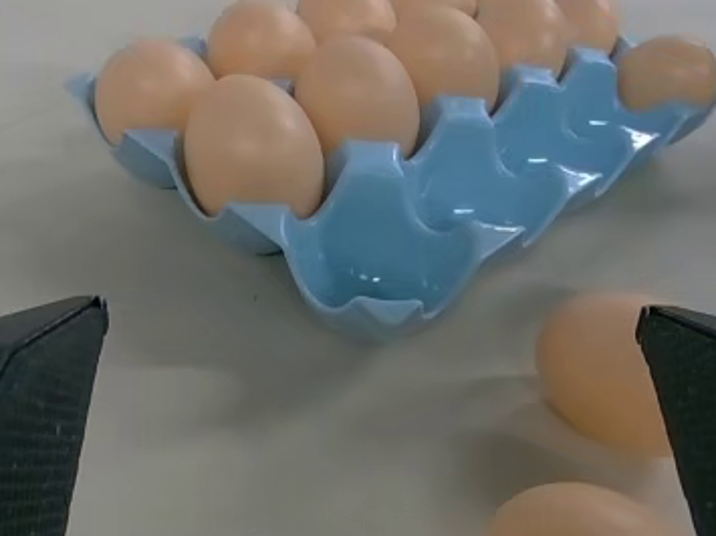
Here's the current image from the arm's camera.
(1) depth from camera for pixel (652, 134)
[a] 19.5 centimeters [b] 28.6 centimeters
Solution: b
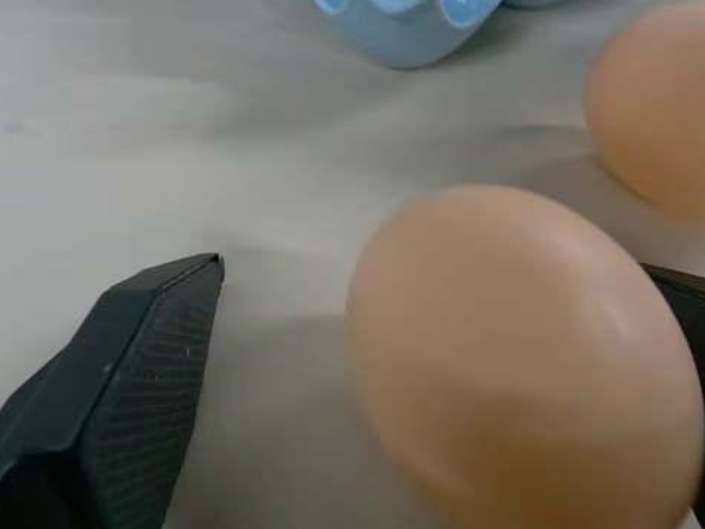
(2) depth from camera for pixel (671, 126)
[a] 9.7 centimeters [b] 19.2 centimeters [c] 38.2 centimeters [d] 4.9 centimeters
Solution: a
